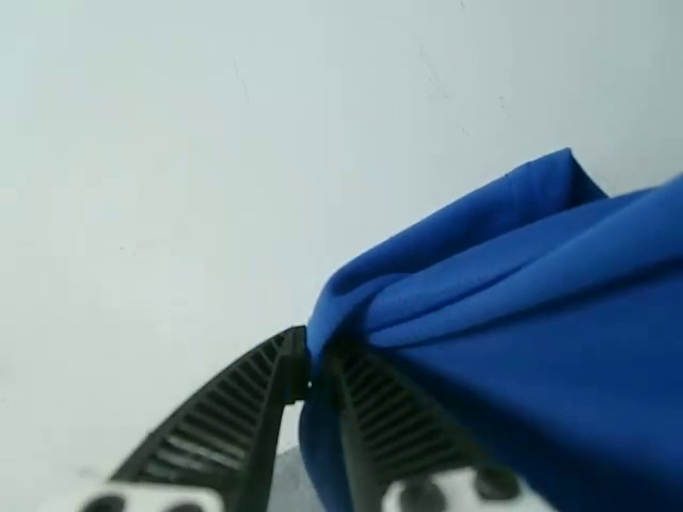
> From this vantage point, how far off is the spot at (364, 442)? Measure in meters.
0.091m
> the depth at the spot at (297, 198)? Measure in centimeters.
24.2cm
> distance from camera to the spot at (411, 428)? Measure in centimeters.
9.2cm
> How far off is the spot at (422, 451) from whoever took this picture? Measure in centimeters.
8.5cm
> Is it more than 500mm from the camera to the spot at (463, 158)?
no
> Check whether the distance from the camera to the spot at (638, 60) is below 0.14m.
no
